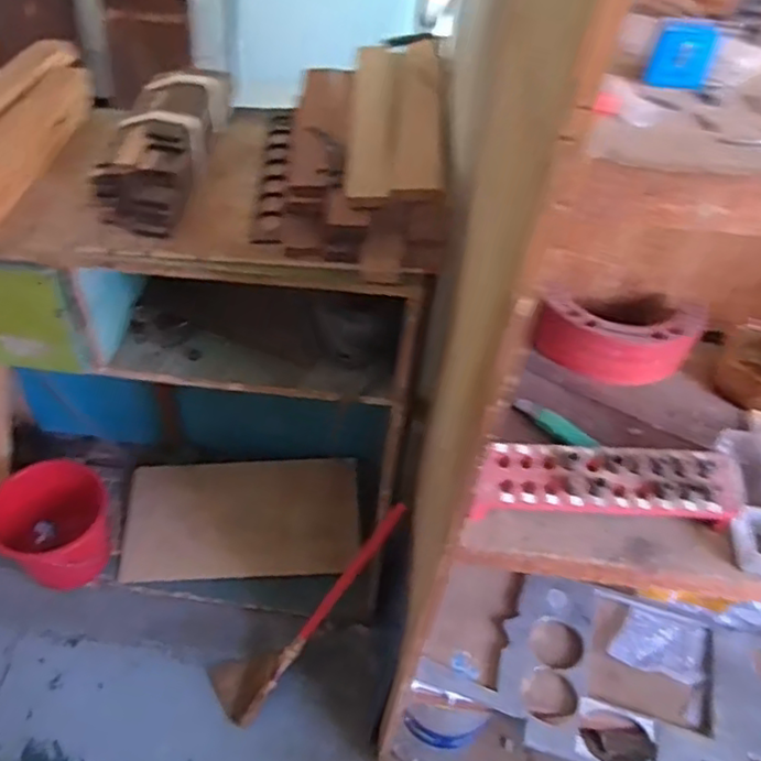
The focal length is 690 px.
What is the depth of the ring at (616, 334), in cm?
93.6
